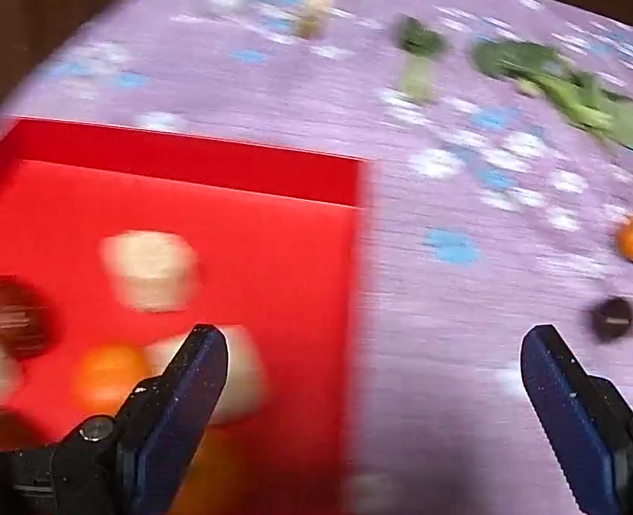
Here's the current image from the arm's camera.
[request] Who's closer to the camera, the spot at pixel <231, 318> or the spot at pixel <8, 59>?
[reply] The spot at pixel <231, 318>.
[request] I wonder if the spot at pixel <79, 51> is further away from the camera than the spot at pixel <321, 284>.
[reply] Yes.
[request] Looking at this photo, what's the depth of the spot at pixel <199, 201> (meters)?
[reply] 0.259 metres.
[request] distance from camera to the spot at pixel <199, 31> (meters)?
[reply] 0.404 metres.
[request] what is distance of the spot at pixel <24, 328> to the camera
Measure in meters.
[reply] 0.177 metres.
